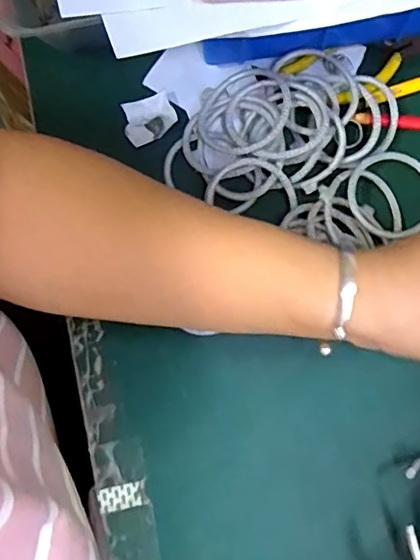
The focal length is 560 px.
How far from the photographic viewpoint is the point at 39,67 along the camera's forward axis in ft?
1.259

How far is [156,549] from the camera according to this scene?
13.75 inches

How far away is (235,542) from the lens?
0.350 meters

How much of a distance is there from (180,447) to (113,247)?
0.466 feet

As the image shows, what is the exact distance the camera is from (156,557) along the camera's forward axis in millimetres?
349

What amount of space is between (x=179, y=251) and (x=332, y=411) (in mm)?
154

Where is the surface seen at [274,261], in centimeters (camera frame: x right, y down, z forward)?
(2.9, -0.9, 25.5)

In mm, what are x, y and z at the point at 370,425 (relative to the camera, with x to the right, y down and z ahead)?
(97, 85, 351)

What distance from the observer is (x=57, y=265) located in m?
0.272

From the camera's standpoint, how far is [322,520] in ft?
1.148

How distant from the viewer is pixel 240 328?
282mm

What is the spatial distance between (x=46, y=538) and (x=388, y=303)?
0.625 ft

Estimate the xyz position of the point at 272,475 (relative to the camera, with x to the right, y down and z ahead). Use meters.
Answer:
(0.037, 0.112, 0.353)

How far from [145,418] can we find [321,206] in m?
0.165

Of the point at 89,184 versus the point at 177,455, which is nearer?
the point at 89,184

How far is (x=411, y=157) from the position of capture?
36.1cm

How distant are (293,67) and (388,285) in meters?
0.192

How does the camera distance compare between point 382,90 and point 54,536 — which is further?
point 382,90

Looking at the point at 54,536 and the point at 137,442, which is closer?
the point at 54,536

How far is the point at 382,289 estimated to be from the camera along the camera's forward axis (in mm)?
249
